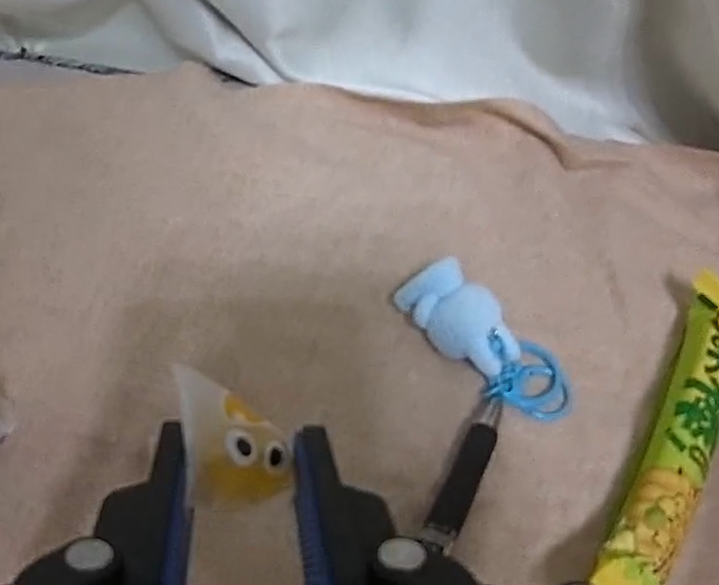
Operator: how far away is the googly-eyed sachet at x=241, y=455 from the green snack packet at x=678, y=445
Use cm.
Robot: ~13.7 centimetres
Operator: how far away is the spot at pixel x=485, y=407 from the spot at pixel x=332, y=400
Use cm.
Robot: ~5.3 centimetres
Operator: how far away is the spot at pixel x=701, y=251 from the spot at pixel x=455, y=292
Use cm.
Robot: ~14.0 centimetres
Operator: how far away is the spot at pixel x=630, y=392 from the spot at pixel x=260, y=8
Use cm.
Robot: ~26.9 centimetres
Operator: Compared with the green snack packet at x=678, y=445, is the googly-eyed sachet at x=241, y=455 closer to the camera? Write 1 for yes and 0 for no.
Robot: 1
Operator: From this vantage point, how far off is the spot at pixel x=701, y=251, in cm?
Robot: ~25.2 centimetres
